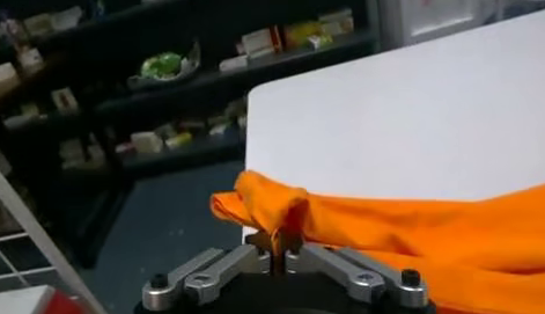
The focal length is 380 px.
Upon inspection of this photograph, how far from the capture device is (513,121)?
1.287 ft

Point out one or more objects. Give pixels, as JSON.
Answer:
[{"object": "pinched orange cloth", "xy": [274, 207]}]

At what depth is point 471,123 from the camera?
16.07 inches

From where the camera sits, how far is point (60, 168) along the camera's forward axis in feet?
6.997

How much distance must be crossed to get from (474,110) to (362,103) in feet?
0.426

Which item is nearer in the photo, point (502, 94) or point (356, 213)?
point (356, 213)

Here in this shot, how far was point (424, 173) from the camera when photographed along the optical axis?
0.364m

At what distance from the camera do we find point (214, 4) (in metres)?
1.784

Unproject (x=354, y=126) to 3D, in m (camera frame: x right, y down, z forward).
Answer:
(0.097, -0.036, 0.462)

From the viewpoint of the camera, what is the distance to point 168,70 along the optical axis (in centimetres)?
171.1

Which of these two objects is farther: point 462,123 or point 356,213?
point 462,123

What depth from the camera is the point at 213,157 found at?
79.38 inches

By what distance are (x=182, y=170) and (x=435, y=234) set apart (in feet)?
5.932

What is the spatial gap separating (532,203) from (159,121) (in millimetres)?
1937

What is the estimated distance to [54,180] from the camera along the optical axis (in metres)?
2.119

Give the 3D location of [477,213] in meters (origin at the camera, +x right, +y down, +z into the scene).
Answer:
(0.149, 0.041, 0.287)

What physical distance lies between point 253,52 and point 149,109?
659 millimetres

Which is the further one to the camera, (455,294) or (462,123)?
(462,123)
